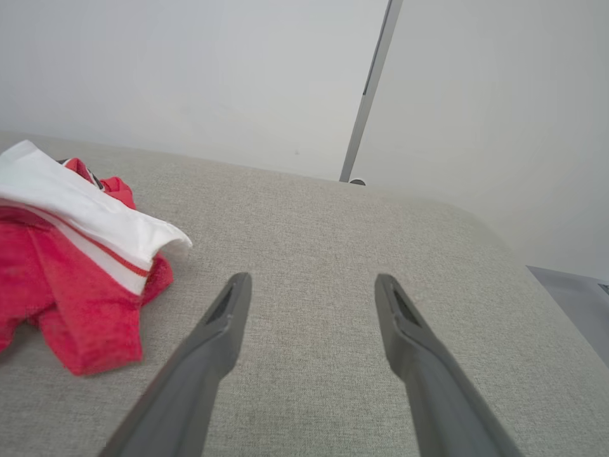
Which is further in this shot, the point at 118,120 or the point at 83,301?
the point at 118,120

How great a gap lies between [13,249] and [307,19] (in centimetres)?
52.2

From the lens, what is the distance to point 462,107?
609mm

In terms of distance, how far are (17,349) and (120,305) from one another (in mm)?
74

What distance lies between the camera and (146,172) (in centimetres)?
35.1

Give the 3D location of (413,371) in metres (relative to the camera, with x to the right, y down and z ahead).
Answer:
(0.026, 0.034, 0.074)

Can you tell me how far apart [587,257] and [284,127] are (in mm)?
941

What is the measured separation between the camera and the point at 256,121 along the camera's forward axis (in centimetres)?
60.7

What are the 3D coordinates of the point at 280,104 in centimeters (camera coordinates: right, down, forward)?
(-4.6, -23.4, 58.8)

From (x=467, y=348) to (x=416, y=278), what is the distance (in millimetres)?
76

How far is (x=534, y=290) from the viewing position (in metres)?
0.345

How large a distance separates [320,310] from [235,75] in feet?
1.573

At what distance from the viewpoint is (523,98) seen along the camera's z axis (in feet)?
1.961

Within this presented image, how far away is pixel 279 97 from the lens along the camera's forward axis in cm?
58.1

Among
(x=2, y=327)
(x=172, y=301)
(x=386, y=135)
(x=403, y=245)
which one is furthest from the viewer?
(x=386, y=135)

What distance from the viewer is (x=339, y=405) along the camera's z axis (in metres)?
0.190

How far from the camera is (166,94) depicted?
57.4cm

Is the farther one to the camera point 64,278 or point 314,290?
point 314,290

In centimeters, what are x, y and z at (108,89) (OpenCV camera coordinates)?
(-36.0, -25.5, 56.7)

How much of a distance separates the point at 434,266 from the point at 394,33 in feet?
1.411

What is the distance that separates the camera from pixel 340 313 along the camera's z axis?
0.244 metres

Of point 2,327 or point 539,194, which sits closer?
point 2,327

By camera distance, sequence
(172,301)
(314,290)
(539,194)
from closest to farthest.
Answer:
(172,301), (314,290), (539,194)
